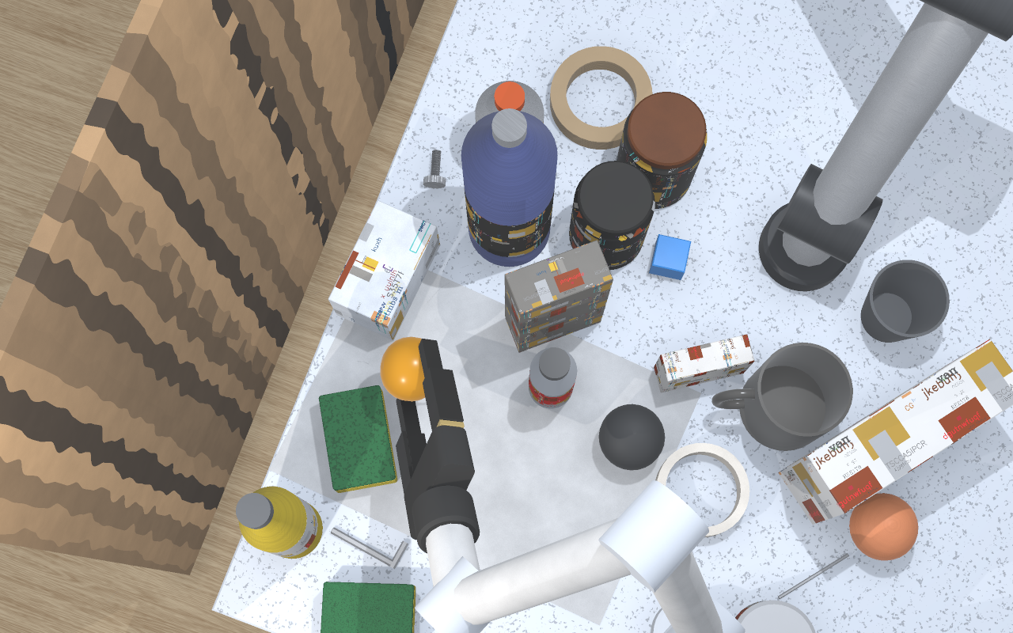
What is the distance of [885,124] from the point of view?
119.2 centimetres

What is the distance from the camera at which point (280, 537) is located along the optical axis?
4.167 ft

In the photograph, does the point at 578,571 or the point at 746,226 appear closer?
the point at 578,571

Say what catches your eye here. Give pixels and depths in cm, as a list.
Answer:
- jar (665, 143): 137.0 cm
- hex key (371, 551): 141.8 cm

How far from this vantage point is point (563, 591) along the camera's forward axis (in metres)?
1.05

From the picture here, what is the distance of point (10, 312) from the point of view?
4.119ft

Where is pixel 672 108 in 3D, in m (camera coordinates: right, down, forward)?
(0.164, -0.206, 1.378)

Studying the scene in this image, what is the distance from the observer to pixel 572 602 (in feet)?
4.63

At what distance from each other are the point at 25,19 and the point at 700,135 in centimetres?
151.6

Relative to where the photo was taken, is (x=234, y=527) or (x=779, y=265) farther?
(x=234, y=527)

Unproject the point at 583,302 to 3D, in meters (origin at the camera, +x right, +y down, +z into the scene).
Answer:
(0.074, -0.013, 1.344)

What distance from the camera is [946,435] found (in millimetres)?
1303

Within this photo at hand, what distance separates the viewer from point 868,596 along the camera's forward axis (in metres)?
1.41

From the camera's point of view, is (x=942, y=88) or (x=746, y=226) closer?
(x=942, y=88)

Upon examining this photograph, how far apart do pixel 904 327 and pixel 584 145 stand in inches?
15.37

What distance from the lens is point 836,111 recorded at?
1.53 m

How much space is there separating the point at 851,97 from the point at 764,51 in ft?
0.35

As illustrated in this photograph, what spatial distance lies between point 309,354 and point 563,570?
4.337 ft
